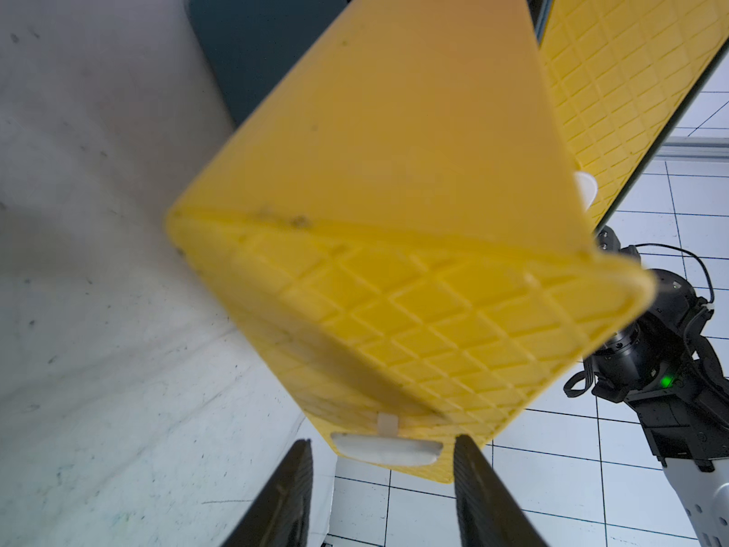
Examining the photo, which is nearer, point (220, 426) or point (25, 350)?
point (25, 350)

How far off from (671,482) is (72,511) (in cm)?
44.0

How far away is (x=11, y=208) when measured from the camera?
84 millimetres

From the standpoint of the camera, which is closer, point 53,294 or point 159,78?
point 53,294

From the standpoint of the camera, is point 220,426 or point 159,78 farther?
point 220,426

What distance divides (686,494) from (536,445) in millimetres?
244

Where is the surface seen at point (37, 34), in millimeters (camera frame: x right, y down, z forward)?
(-89, -61, 87)

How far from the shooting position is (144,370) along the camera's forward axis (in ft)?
0.421

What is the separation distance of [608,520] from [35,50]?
72.1 cm

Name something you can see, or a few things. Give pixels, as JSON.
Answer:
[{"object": "white handle", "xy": [398, 452]}]

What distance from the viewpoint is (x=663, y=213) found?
1.869 ft

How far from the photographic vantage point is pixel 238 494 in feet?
0.690

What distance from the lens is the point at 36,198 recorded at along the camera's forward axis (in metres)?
0.089

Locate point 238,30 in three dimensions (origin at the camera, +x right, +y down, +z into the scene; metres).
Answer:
(-0.054, -0.098, 0.134)

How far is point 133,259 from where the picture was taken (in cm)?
12.0

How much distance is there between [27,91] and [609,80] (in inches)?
8.19

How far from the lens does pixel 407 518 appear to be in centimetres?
49.5

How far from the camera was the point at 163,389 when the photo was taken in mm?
139
